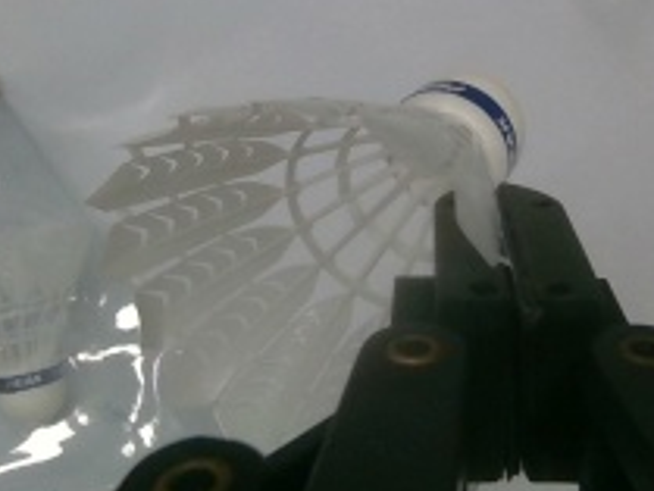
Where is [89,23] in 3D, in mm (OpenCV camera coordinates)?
(-115, -110, 347)

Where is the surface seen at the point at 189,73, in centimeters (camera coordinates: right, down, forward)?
(-6.7, -8.6, 34.7)

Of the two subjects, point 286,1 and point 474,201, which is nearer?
point 474,201

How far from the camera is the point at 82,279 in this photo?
1.043 ft

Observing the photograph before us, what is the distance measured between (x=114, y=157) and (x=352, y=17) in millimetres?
144

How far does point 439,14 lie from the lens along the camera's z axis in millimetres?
374

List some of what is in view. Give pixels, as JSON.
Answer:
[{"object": "blue-banded cork", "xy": [474, 123]}]

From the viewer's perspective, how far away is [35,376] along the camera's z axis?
301mm

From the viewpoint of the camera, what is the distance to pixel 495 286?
8.6cm

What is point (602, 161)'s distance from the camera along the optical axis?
0.36 m

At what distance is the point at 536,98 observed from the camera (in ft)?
1.21

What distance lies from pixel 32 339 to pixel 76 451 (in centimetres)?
5.0

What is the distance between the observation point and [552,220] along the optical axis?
10.2 cm

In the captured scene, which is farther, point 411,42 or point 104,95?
point 411,42

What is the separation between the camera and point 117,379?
12.24 inches

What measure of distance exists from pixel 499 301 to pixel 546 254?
0.01 metres

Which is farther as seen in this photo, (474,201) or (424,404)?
(474,201)

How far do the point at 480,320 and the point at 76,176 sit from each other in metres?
0.28
